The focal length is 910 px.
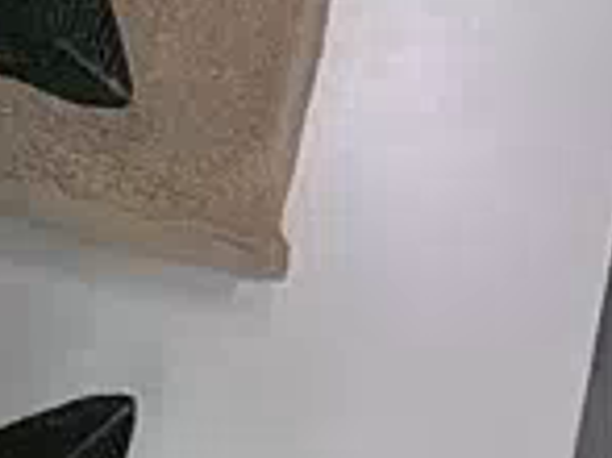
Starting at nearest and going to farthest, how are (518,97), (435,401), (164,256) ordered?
1. (164,256)
2. (435,401)
3. (518,97)

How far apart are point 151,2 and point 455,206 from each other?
12.9cm

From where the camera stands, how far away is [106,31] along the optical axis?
0.19 m

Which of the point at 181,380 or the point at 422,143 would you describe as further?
the point at 422,143

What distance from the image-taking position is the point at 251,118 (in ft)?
0.92

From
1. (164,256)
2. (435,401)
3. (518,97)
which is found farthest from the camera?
(518,97)

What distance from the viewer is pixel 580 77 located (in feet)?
1.27

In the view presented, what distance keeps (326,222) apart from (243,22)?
66 mm

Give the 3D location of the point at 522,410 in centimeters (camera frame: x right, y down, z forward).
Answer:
(8.4, 7.0, 34.0)

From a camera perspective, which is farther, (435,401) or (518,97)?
(518,97)

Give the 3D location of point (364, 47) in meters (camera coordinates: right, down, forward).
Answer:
(0.021, -0.062, 0.311)

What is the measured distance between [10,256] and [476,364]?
0.17 meters

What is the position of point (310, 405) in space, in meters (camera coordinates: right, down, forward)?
(0.002, 0.054, 0.281)

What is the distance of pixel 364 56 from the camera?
0.31m

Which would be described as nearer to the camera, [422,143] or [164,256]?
[164,256]

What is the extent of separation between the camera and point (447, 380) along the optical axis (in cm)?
31.8

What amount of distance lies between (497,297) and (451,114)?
0.234 ft

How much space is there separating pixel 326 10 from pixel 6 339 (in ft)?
0.46

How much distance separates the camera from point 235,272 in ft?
0.85

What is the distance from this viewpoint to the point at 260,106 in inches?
11.15

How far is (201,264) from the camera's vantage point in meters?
0.26

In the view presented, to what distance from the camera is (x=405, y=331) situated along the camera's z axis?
0.31m

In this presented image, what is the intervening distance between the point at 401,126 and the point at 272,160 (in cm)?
5.8
